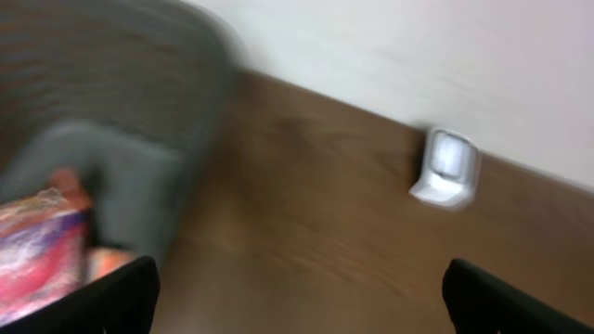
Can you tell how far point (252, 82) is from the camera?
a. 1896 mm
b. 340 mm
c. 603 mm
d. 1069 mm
c
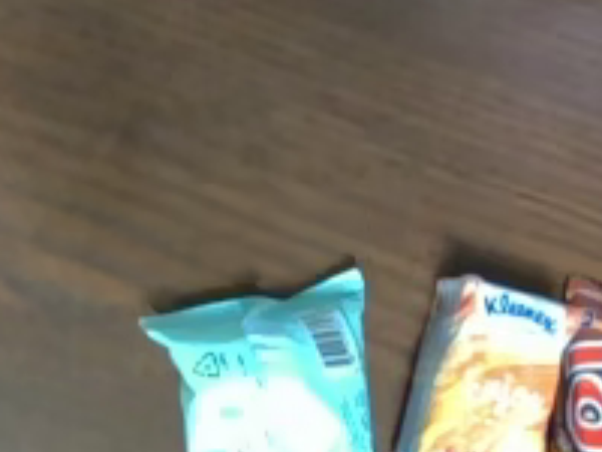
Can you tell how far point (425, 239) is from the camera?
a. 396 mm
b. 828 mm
a
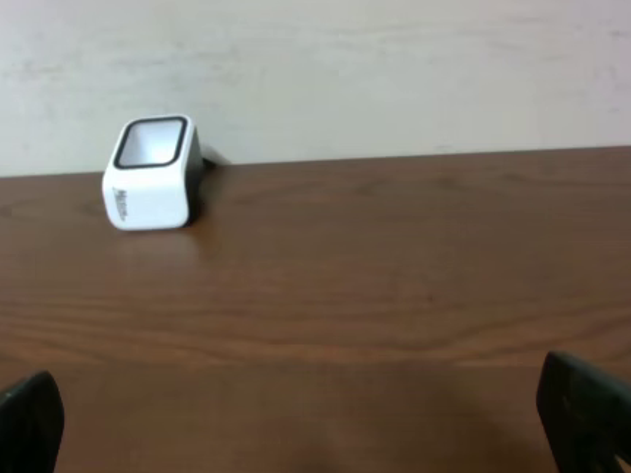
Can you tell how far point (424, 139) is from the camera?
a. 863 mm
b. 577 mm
b
